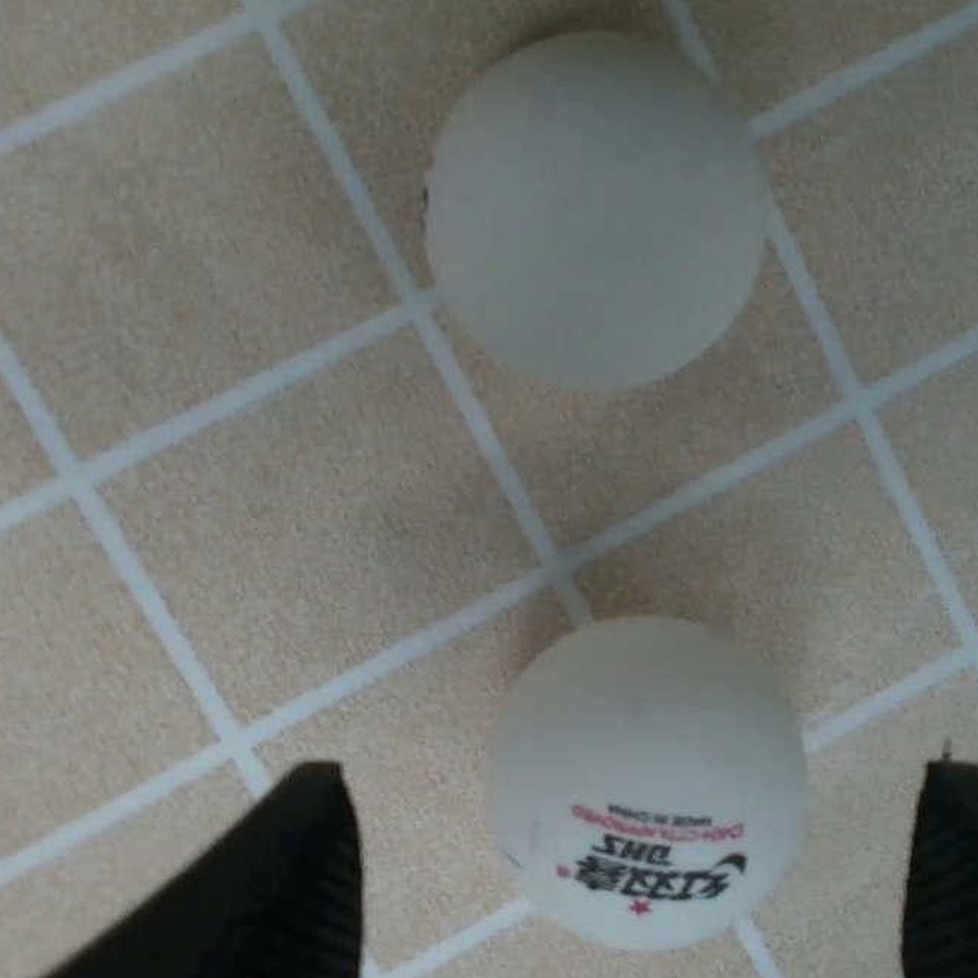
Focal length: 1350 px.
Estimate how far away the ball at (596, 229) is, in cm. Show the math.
Actual size: about 3.8 cm
Edges: (596, 33), (596, 390)
Size in pixels = 390 - 33 = 357 px
Depth = focal length * actual size / size in pixels = 1350 * 3.8 / 357 = 14.4 cm
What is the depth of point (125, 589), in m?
0.172
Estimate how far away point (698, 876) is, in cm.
14.8
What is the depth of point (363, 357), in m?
0.173
